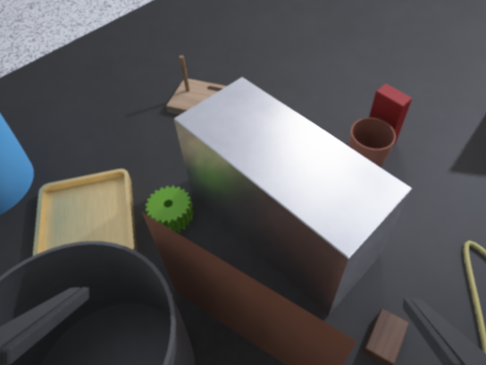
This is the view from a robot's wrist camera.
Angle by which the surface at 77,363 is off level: 0 deg
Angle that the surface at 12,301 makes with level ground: 90 deg
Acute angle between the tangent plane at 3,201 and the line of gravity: 3 deg
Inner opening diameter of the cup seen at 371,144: 4 centimetres
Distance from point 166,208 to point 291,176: 14 centimetres
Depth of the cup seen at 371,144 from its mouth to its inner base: 4 centimetres
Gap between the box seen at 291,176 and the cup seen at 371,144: 6 centimetres
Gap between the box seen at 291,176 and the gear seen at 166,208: 1 centimetre
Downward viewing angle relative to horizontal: 53 deg
